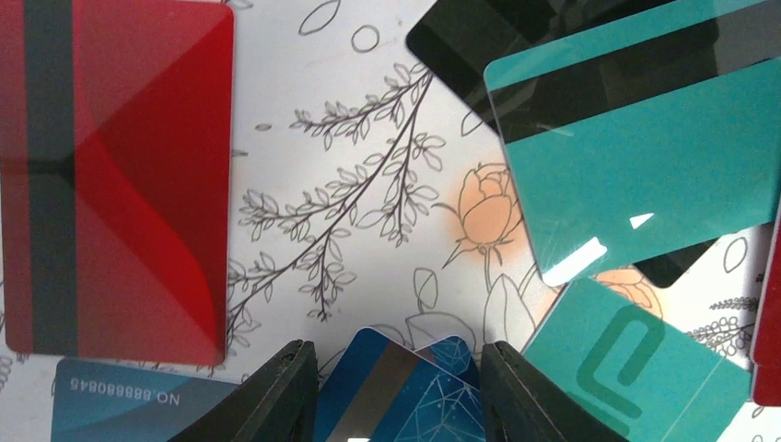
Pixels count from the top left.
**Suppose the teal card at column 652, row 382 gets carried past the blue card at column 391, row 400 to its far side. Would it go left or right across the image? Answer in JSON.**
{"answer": "left"}

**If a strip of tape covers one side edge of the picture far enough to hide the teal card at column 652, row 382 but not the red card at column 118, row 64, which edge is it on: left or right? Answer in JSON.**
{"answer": "right"}

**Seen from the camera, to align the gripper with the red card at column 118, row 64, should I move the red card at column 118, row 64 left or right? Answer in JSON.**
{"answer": "right"}

